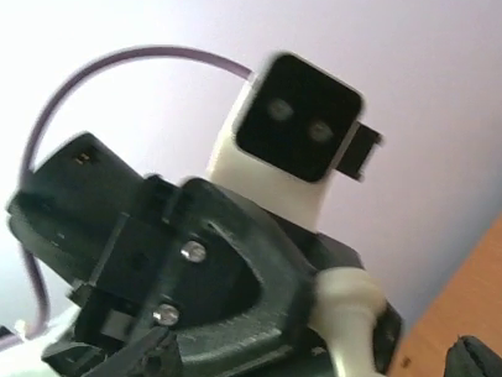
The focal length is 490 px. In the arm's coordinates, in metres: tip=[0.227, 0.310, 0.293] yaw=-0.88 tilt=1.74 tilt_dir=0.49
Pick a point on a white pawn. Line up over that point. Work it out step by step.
White pawn: at (351, 300)
Where the gripper would land: (344, 370)
Error right in the image ≈ 0.009 m
Error up in the image ≈ 0.009 m
Image right, in the arm's axes = (cos(yaw), sin(yaw)) = (cos(-0.88), sin(-0.88)) = (0.637, -0.771)
Image up, in the arm's axes = (-sin(yaw), cos(yaw)) = (0.771, 0.637)
Move = error right × image right + error up × image up = 0.009 × (0.637, -0.771) + 0.009 × (0.771, 0.637) = (0.013, -0.001) m
Goal = tip + move = (0.227, 0.310) + (0.013, -0.001) = (0.240, 0.309) m
Length of the move = √(0.013² + (-0.001)²) = 0.013 m
Already lined up (within 0.02 m)? 0.013 < 0.02, so yes
